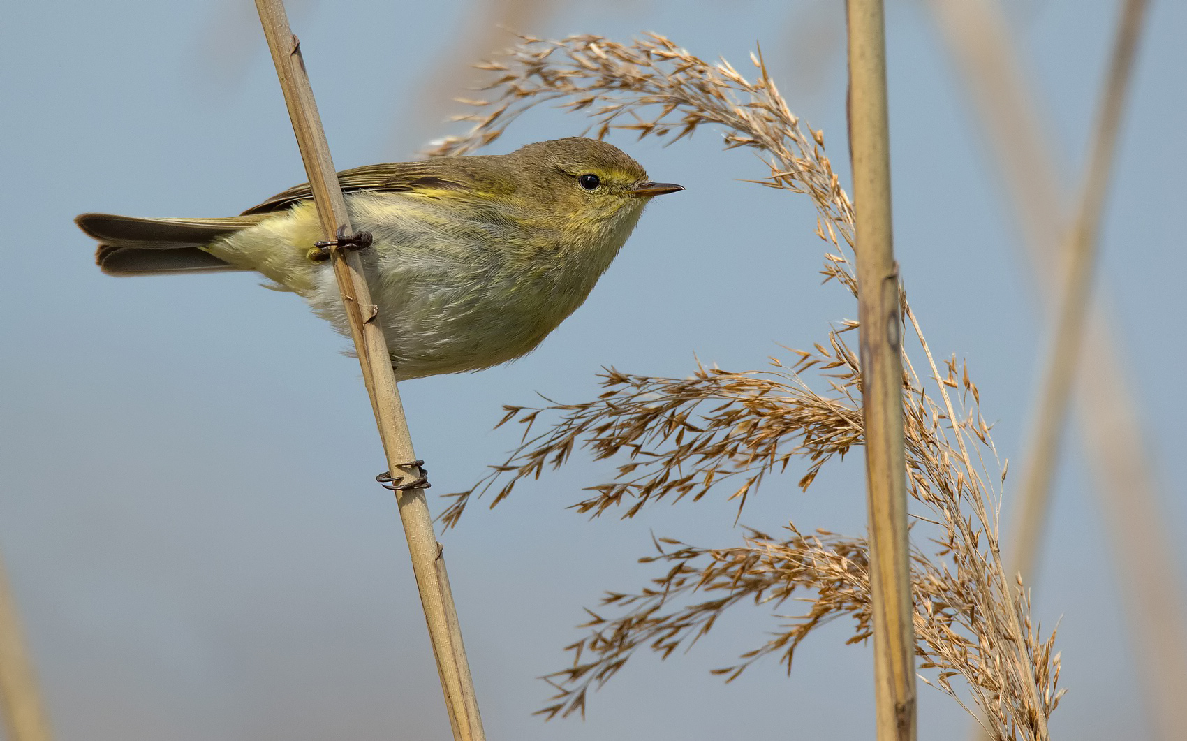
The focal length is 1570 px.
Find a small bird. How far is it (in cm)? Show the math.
Location: (426, 246)
Edge pixels: (98, 265), (683, 189)
Size in the image = sqrt((683 - 98)^2 + (265 - 189)^2) = 590 px
True size ≈ 10.8 cm
Distance from the camera = focal length * true size / size in the image = 1570 * 10.8 / 590 = 28.7 cm
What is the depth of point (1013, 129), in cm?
23.4
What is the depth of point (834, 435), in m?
0.20
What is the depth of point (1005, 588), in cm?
19.1
